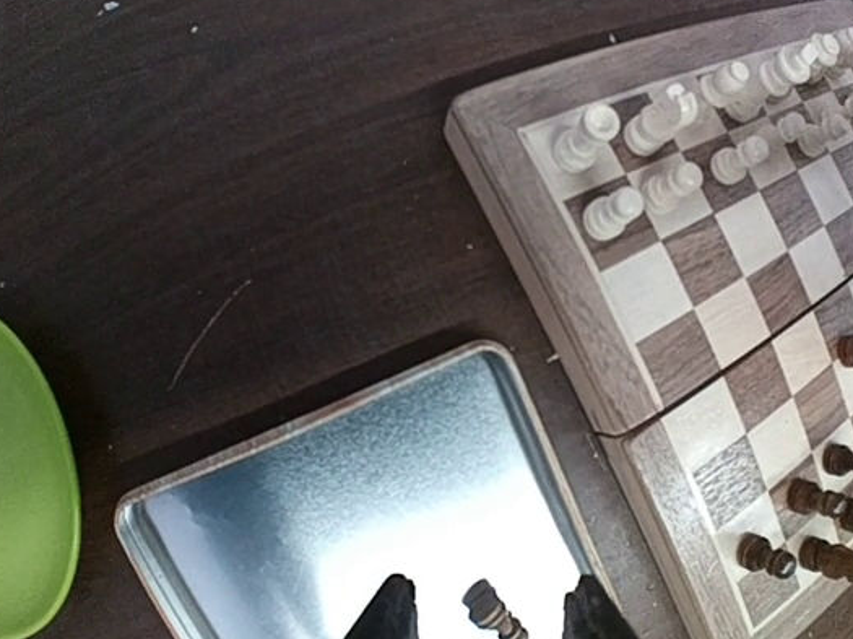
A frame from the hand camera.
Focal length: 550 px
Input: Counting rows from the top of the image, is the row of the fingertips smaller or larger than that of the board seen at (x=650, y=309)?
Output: Larger
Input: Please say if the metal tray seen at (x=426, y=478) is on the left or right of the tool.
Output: Left
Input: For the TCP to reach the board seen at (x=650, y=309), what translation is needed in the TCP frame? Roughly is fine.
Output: 2 inches to the right, 0 inches up, 5 inches forward
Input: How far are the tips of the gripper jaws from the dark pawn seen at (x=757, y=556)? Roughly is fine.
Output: 6 inches
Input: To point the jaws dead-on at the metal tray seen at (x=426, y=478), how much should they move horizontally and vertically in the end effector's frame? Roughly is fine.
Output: 1 inch to the left, 2 inches down
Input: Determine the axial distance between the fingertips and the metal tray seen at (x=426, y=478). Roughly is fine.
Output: 4 inches
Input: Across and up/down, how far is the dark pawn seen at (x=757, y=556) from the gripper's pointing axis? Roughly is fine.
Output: 4 inches to the right, 3 inches down
